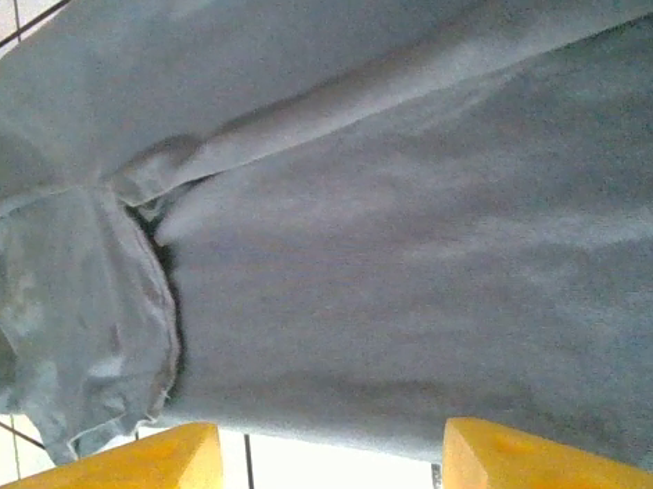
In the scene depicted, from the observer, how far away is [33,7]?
1.145 ft

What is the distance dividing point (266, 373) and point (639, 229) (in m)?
0.156

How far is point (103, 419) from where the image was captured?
32.7 centimetres

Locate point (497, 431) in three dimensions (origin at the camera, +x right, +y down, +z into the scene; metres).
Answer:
(0.028, 0.030, 0.089)

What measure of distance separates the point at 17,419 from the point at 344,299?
0.372m

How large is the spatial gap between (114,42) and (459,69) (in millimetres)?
201

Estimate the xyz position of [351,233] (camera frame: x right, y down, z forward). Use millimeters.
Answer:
(9, -4, 200)

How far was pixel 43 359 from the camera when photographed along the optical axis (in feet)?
1.236

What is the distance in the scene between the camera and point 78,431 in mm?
349

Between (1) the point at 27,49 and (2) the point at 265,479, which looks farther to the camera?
(1) the point at 27,49

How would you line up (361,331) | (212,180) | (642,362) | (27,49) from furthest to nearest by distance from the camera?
1. (27,49)
2. (212,180)
3. (361,331)
4. (642,362)

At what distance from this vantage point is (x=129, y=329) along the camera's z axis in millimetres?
303

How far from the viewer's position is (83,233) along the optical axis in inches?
12.90

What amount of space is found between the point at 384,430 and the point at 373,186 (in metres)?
0.089

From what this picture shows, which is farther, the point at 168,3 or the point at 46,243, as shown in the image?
the point at 46,243

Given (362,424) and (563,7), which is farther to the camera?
(362,424)

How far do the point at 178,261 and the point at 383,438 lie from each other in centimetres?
13.4

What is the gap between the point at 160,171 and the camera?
0.886 ft

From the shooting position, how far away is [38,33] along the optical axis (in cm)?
33.6

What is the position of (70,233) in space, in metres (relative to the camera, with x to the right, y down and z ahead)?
(-0.161, -0.007, 0.340)

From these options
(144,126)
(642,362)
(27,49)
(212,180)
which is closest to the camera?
(642,362)

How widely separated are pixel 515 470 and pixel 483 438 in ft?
0.034

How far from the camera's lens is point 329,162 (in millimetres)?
203
